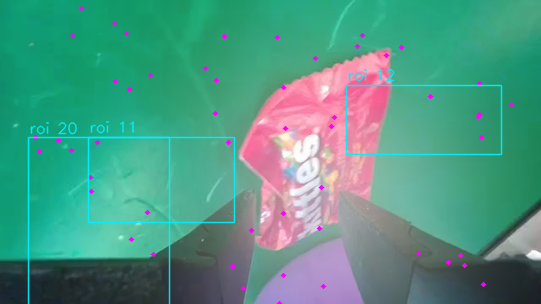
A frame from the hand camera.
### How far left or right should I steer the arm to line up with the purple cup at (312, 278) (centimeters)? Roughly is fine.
right: 1

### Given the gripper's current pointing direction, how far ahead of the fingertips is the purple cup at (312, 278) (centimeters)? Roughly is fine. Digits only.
1

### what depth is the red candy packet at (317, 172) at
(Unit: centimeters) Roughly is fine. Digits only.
11

